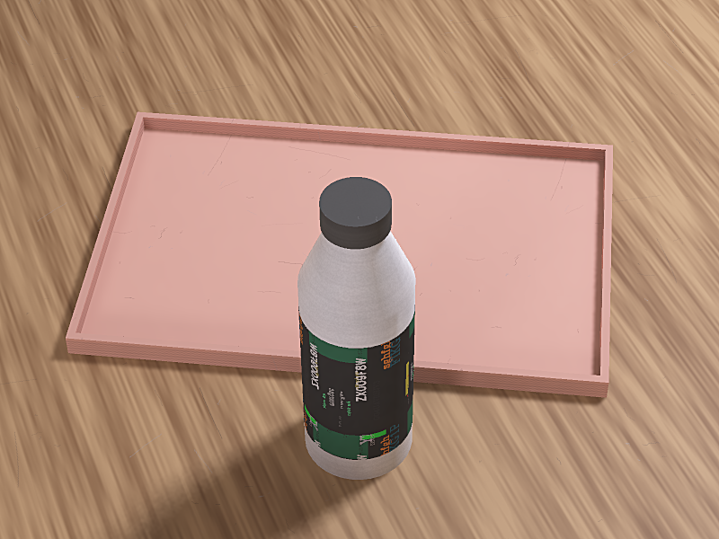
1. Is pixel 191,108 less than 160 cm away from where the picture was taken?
Yes
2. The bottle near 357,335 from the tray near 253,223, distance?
20.3 cm
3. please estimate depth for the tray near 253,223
91.2 cm
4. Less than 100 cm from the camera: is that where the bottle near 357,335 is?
Yes
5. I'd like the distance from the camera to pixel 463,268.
88.7 cm
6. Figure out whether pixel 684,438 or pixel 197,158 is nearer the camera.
Pixel 684,438
